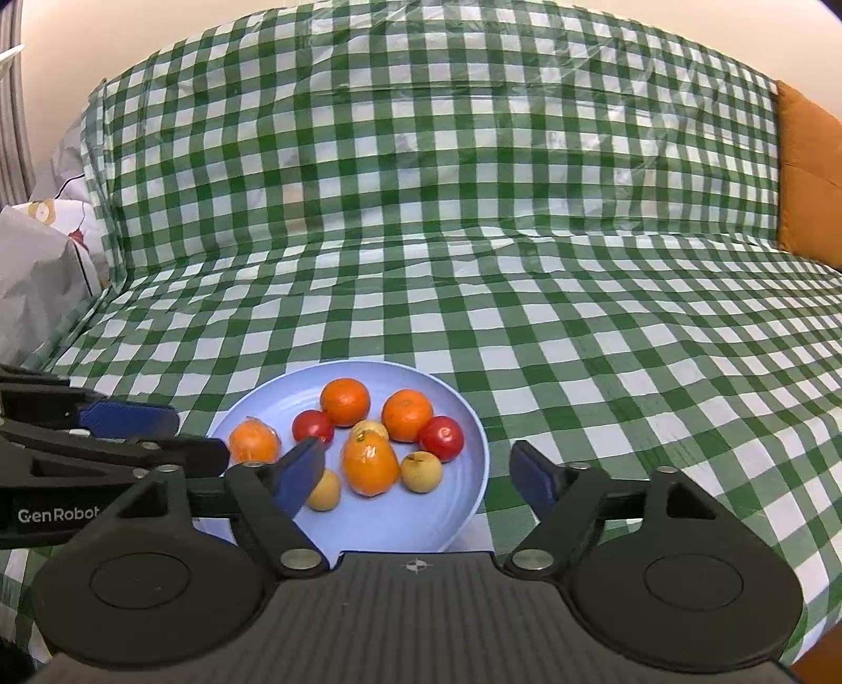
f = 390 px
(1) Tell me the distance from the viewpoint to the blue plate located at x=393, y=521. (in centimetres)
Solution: 22.7 centimetres
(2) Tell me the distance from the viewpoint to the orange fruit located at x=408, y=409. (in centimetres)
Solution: 27.3 centimetres
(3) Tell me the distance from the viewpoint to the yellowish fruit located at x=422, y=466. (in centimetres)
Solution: 23.7 centimetres
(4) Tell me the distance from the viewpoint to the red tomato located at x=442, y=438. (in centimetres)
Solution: 25.1 centimetres
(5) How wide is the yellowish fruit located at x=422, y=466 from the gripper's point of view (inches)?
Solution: 1.0 inches
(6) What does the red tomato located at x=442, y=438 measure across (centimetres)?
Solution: 2.9 centimetres
